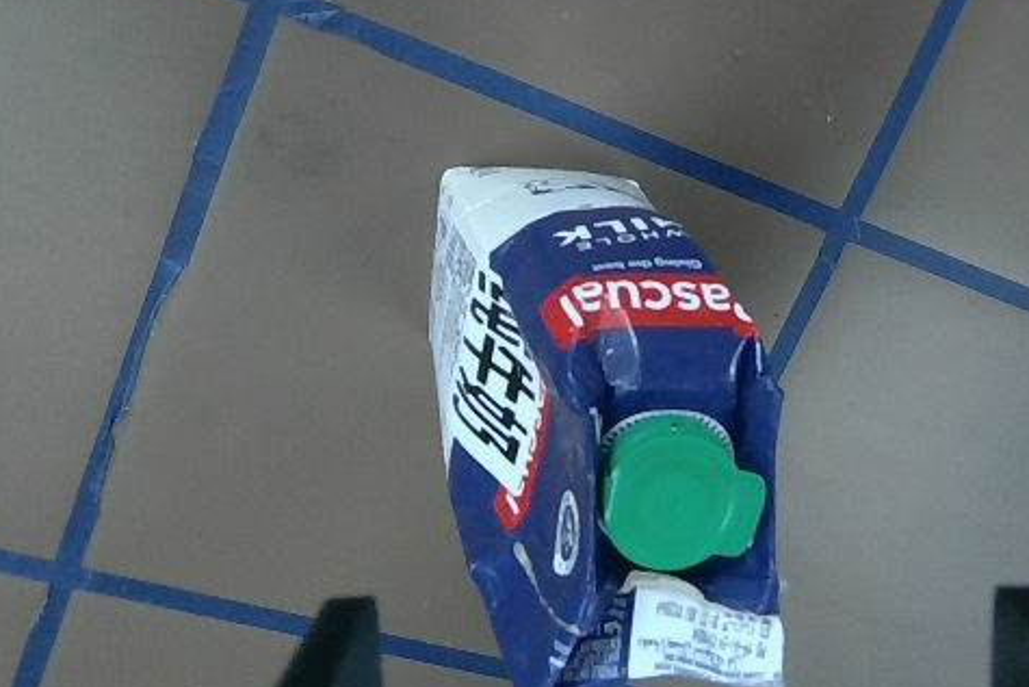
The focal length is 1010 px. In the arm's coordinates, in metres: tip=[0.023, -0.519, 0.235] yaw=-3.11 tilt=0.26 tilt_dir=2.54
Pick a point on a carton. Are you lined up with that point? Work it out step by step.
Carton: pixel (614, 458)
Spot straight below the gripper: (612, 470)
Gap right in the image ~ 0.001 m
Gap up in the image ~ 0.001 m
Image right, in the arm's axes = (cos(yaw), sin(yaw)) = (cos(-3.11), sin(-3.11)) = (-1.000, -0.032)
Image up, in the arm's axes = (-sin(yaw), cos(yaw)) = (0.032, -1.000)
Move = gap right * image right + gap up * image up = 0.001 * (-1.000, -0.032) + 0.001 * (0.032, -1.000) = (-0.001, -0.001) m
Goal = tip + move = (0.023, -0.519) + (-0.001, -0.001) = (0.022, -0.520) m
Length of the move = sqrt((-0.001)**2 + (-0.001)**2) = 0.001 m
Lined up (within 0.02 m)? 0.001 < 0.02, so yes
